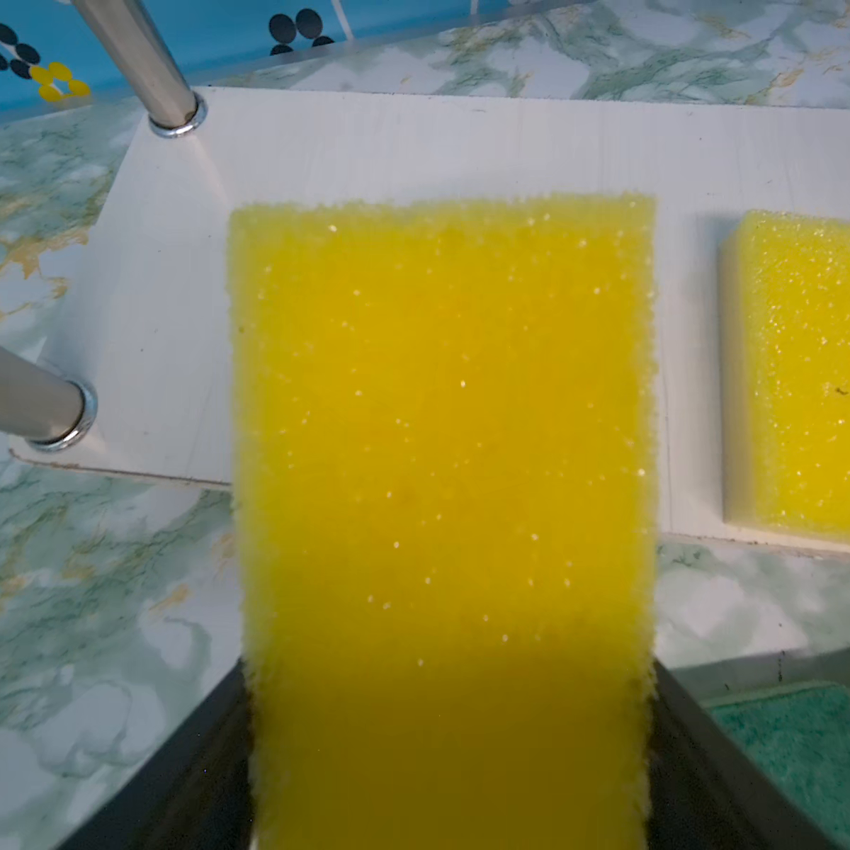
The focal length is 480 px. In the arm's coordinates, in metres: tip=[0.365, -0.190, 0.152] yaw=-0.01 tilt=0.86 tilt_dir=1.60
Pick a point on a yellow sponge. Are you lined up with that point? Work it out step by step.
Yellow sponge: pixel (443, 479)
Where the gripper would land if lowered vertically: (441, 669)
Gap right in the image ≈ 0.002 m
Gap up in the image ≈ 0.028 m
Image right, in the arm's axes = (cos(yaw), sin(yaw)) = (cos(-0.01), sin(-0.01)) = (1.000, -0.010)
Image up, in the arm's axes = (-sin(yaw), cos(yaw)) = (0.010, 1.000)
Move = gap right · image right + gap up · image up = 0.002 · (1.000, -0.010) + 0.028 · (0.010, 1.000) = (0.002, 0.028) m
Target = tip + move = (0.365, -0.190) + (0.002, 0.028) = (0.367, -0.162) m
Length of the move = √(0.002² + 0.028²) = 0.028 m
Lined up (within 0.02 m)? 0.028 ≥ 0.02, so no
